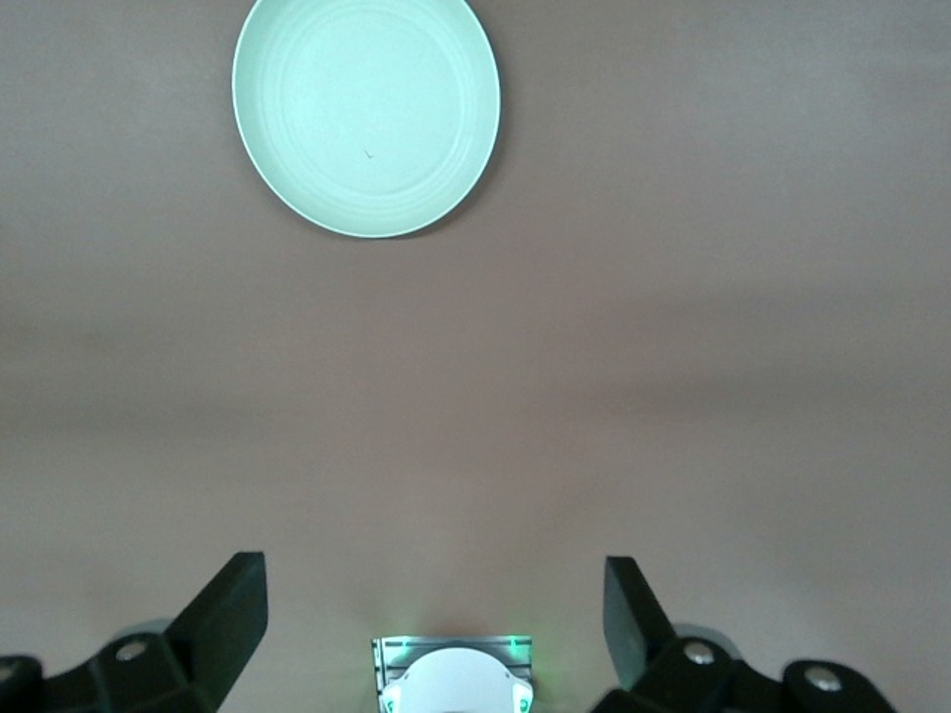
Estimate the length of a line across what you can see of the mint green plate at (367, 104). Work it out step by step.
Actual size ≈ 22.4 cm
Edge pixels: (237, 118), (498, 118)
Apparent size = 498 - 237 = 261 px
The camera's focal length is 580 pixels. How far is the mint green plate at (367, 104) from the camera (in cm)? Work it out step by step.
Distance = focal length · actual size / apparent size = 580 · 22.4 / 261 = 49.8 cm
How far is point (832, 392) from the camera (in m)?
0.59
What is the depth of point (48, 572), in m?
0.67
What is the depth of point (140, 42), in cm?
49.2
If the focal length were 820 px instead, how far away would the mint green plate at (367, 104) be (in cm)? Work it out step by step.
Distance = focal length · actual size / apparent size = 820 · 22.4 / 261 = 70.4 cm
